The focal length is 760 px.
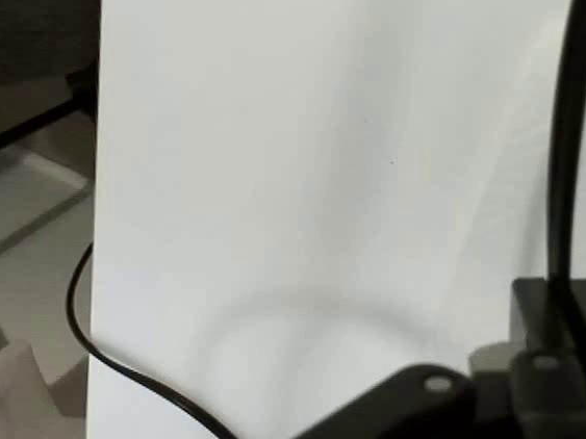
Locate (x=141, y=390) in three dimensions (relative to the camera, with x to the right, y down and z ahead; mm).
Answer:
(-92, 107, 493)

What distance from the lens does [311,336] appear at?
0.399 meters

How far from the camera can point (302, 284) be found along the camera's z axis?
0.385m

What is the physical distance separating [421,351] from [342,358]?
48mm

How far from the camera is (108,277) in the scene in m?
0.451

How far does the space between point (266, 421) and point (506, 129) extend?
24.2 centimetres

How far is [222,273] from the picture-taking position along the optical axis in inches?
16.06

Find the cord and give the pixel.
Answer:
[565, 166]

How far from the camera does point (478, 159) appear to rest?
0.303 metres

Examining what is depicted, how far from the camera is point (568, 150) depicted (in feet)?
0.487

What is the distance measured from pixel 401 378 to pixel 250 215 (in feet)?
0.862

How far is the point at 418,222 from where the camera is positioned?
13.13 inches

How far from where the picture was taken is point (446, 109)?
30.1 cm

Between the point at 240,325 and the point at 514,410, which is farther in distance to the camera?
the point at 240,325

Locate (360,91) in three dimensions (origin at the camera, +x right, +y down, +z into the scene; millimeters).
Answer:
(28, -53, 317)

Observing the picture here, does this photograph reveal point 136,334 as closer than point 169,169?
No

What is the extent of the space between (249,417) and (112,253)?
0.123 m

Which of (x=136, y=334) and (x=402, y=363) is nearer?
(x=402, y=363)
